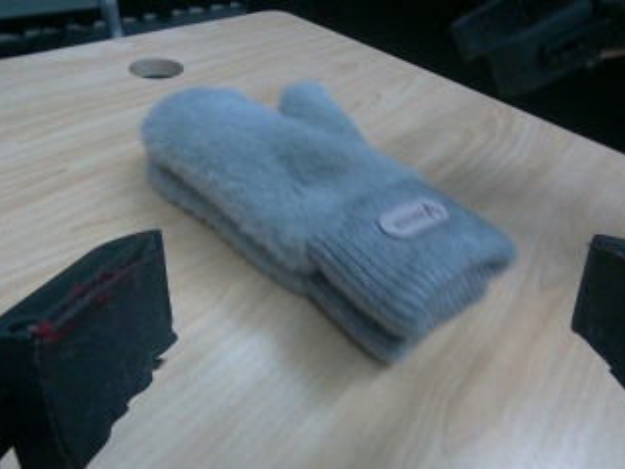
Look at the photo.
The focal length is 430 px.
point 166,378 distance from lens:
191 mm
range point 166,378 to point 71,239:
110 mm
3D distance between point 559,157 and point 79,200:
393 mm
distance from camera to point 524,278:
259 mm
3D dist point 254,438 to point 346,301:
72 mm
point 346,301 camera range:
204 mm
